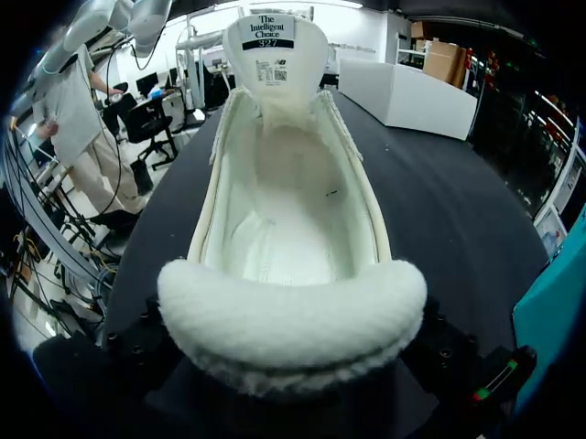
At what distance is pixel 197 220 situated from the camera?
0.18 metres

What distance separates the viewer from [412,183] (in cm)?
21.6

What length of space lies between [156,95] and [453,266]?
6.671 feet

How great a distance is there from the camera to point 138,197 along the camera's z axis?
1.18 metres

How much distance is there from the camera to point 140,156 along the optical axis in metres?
1.85

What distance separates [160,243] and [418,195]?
0.29 m

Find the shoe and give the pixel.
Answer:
(288, 230)

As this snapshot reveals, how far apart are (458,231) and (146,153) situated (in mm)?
2536

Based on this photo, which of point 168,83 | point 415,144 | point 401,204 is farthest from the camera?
point 168,83

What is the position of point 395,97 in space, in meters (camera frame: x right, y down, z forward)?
(0.205, -0.242, 0.303)

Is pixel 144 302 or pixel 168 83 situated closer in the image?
pixel 144 302

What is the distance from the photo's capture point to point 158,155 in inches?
74.06

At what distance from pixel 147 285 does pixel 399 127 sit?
0.51m

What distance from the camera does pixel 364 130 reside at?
33.0 centimetres

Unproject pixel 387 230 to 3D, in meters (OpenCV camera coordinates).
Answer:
(0.087, 0.014, 0.166)

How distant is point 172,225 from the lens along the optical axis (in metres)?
0.17

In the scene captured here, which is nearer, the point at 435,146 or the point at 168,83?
the point at 435,146

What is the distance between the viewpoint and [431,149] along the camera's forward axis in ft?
0.97
